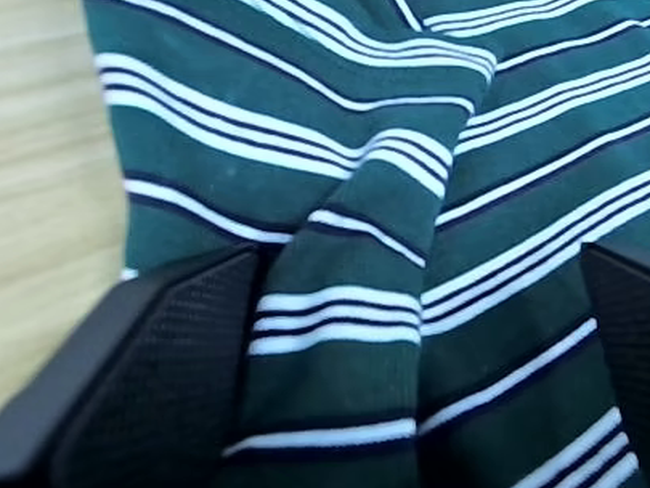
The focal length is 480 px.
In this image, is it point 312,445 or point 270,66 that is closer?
point 312,445

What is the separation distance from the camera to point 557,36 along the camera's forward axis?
0.16 meters

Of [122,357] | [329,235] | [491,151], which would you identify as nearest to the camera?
[122,357]

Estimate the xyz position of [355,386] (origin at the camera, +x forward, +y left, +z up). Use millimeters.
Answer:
(81, -5, -23)

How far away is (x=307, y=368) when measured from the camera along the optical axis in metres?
0.08

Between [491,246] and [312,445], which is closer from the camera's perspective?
[312,445]

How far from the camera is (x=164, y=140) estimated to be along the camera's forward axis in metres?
0.11

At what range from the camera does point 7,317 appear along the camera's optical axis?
102 millimetres

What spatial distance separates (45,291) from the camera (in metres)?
0.10

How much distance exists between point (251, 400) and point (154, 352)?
0.02m

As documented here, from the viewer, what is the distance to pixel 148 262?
9.8 cm

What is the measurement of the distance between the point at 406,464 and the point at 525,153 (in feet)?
0.30

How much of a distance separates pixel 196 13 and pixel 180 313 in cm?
9.1

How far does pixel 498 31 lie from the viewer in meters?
0.15

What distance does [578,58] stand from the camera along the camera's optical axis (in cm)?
15.5

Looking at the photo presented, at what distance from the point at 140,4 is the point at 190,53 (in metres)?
0.02

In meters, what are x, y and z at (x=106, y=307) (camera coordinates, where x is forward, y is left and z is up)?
(0.071, 0.029, -0.009)

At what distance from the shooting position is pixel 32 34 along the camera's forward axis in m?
0.13

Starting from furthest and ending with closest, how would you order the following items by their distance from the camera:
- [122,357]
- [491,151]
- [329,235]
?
[491,151], [329,235], [122,357]

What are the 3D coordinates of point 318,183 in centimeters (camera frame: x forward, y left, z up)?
(10.8, 0.1, 1.3)

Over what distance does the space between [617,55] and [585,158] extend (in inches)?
2.22
